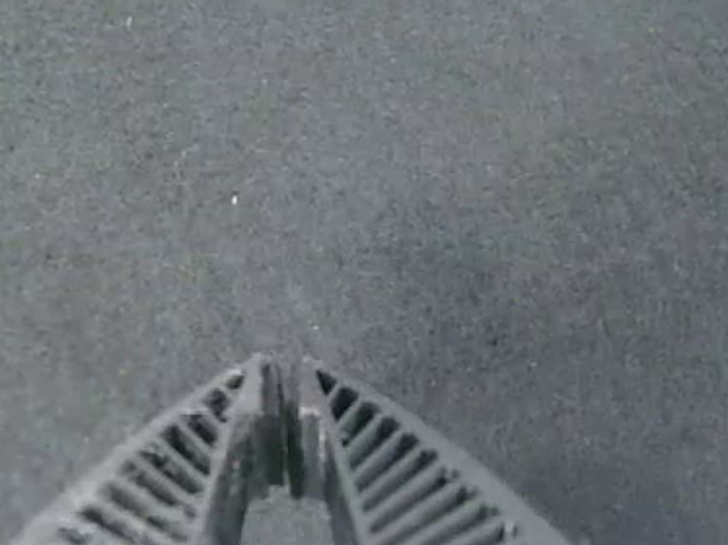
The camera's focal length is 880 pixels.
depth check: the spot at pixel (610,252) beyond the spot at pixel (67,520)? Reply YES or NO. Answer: YES
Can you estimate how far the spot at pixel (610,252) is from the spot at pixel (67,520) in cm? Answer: 11.5
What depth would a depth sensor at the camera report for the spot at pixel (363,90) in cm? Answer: 18.4
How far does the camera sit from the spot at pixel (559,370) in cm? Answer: 16.6
